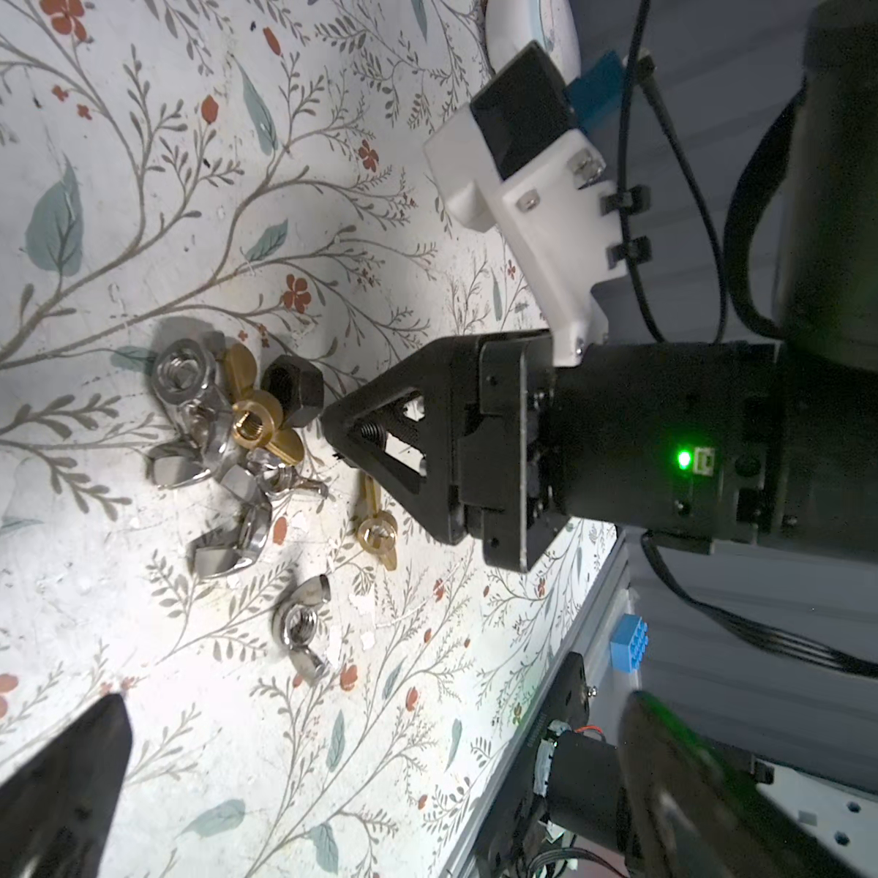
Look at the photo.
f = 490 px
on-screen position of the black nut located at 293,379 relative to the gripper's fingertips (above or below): Above
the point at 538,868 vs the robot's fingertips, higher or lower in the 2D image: Lower
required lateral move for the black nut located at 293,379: Left
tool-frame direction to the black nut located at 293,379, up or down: Up
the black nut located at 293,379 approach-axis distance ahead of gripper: 11.5cm
